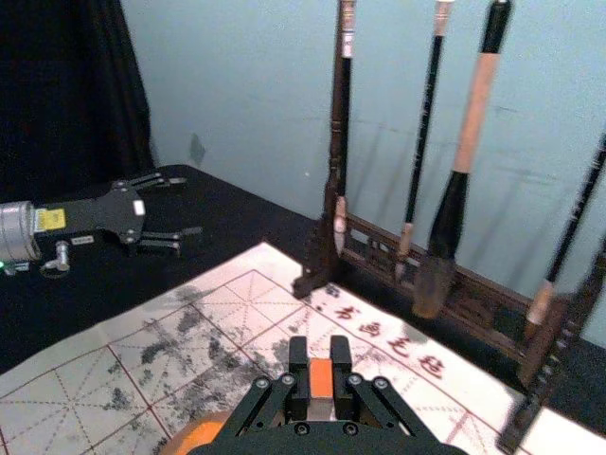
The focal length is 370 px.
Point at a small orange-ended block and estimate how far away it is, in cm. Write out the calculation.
Location: (320, 367)
Edge pixels: (321, 358), (321, 398)
Apparent size = 398 - 358 = 40 px
Actual size ≈ 1.5 cm
Distance = focal length × actual size / apparent size = 370 × 1.5 / 40 = 13.9 cm
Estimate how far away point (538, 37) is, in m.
0.333
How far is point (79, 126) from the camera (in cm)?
87.3
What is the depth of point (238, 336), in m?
0.400
